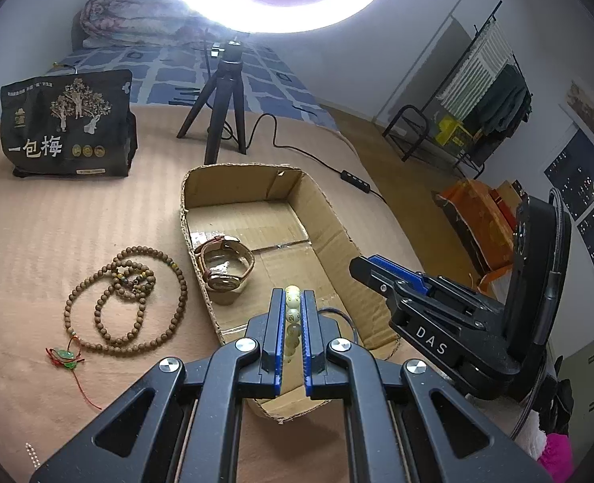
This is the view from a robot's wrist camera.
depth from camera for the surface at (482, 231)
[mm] 1240 mm
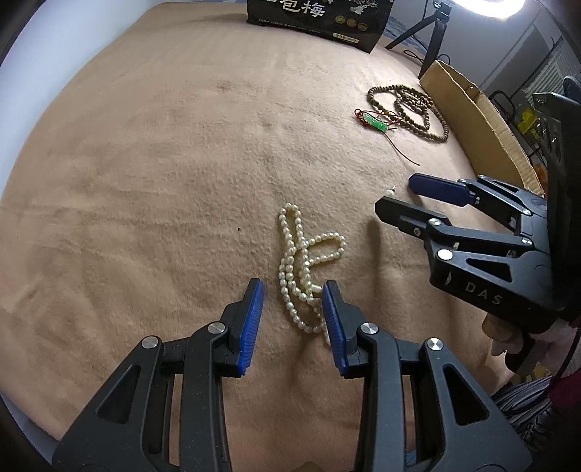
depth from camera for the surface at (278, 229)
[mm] 136 mm
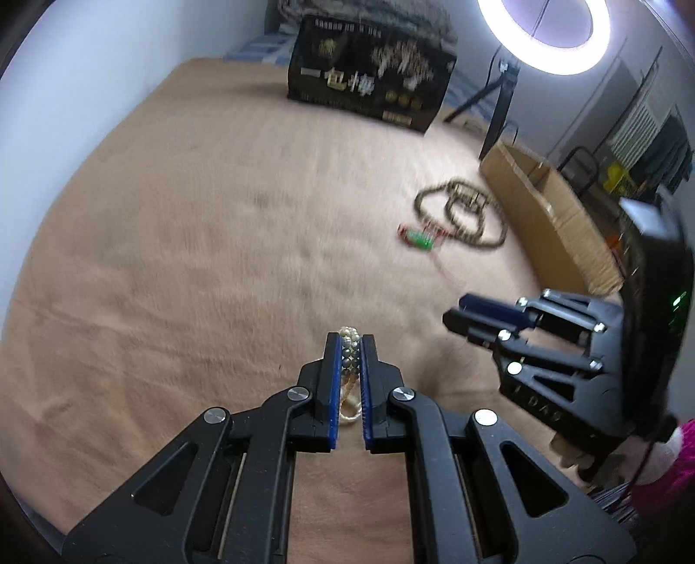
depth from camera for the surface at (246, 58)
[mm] 482 mm
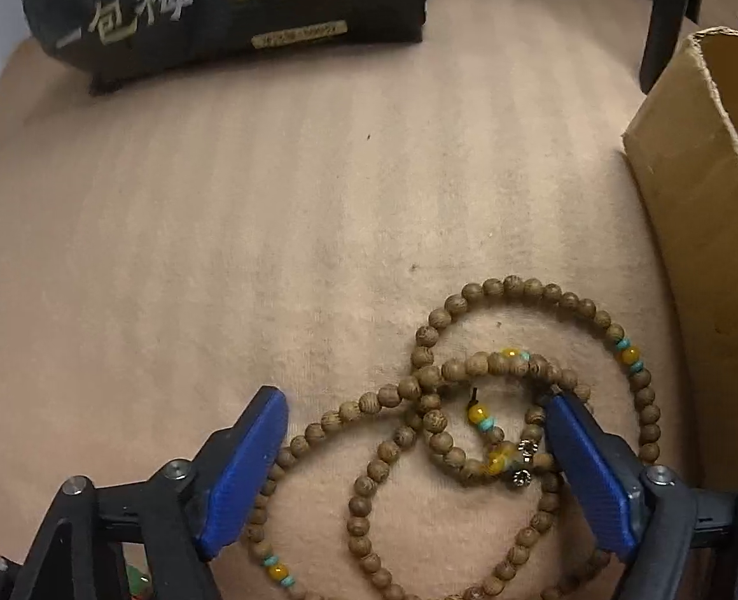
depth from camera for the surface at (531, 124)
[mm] 132 mm
